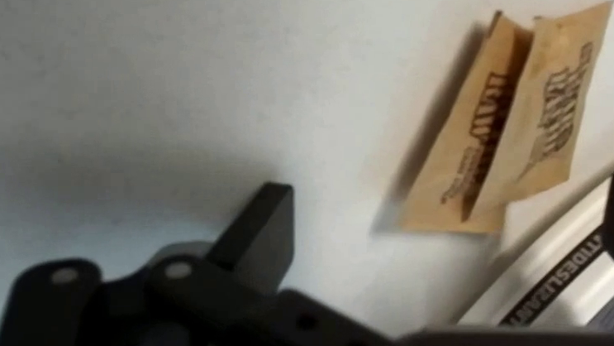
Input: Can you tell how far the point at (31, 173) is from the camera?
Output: The point at (31, 173) appears at a camera distance of 119 mm.
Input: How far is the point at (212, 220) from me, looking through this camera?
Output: The point at (212, 220) has a depth from the camera of 144 mm.
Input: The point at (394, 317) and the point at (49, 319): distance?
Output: Going straight from the point at (394, 317) to the point at (49, 319) covers 121 mm.
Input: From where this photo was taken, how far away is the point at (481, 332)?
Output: Along the camera's viewing axis, the point at (481, 332) is 97 mm out.
